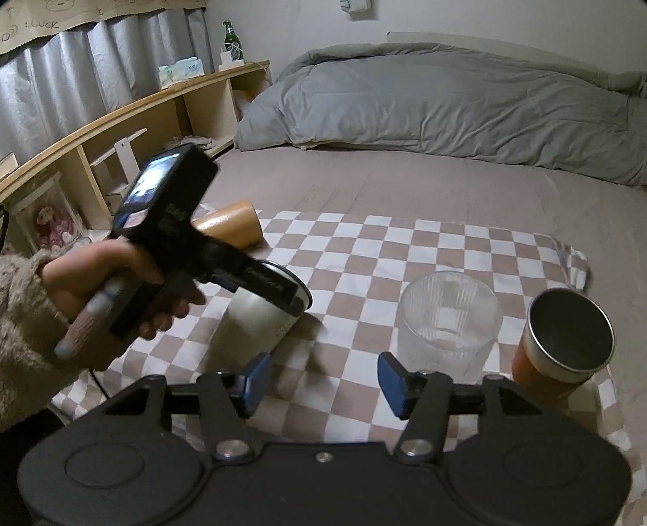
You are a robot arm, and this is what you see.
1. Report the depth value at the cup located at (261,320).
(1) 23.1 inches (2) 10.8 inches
2
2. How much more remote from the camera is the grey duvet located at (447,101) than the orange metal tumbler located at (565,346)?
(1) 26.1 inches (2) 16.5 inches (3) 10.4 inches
1
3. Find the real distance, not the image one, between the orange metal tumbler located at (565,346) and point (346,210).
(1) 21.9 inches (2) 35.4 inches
1
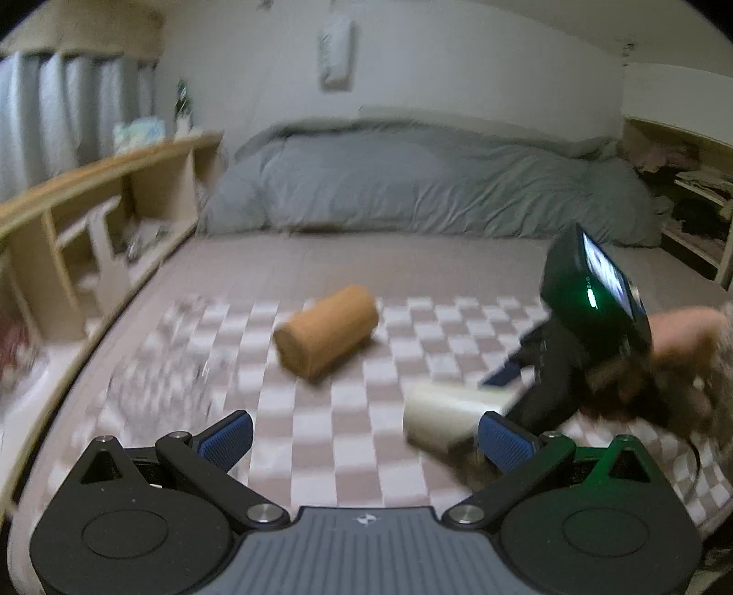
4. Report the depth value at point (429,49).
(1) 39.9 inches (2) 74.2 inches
1
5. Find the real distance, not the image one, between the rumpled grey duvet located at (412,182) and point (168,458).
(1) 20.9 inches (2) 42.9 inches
2
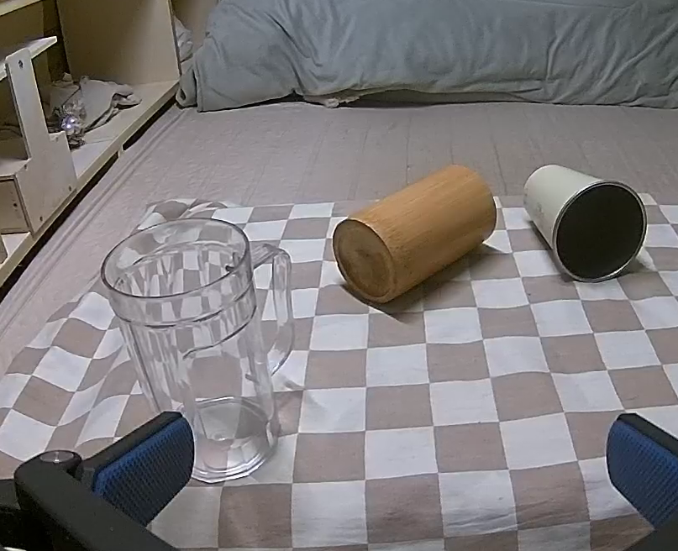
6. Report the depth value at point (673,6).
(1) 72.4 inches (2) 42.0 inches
2
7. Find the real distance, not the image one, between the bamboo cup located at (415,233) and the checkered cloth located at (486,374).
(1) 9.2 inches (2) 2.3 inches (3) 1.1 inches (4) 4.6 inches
4
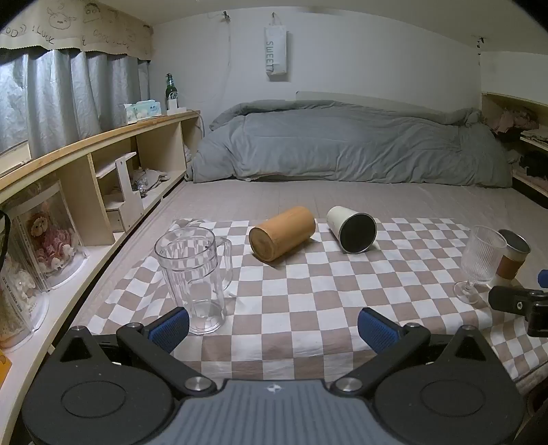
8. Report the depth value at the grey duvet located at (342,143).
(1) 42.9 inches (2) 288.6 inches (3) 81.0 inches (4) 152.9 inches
1
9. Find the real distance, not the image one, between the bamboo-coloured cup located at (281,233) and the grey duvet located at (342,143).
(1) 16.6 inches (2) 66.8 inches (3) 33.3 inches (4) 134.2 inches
3
